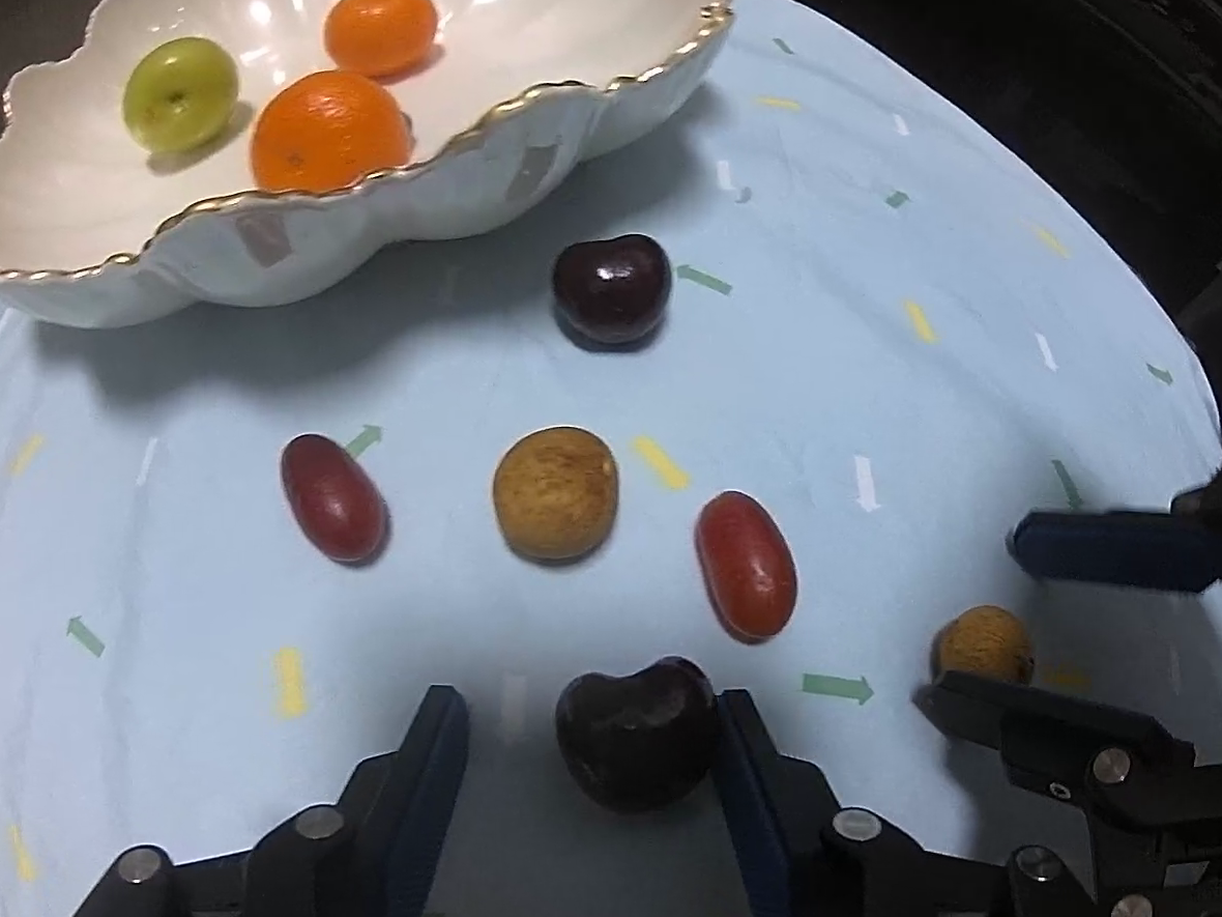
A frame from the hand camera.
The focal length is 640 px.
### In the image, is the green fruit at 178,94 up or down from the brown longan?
Up

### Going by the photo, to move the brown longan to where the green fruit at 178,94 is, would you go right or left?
Left

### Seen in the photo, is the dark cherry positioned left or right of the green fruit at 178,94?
Right

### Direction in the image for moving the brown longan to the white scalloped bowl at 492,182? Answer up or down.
Up

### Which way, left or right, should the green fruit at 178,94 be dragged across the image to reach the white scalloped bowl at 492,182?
Right

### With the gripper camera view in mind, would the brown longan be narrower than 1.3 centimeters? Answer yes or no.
No

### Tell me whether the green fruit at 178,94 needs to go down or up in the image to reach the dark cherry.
Down

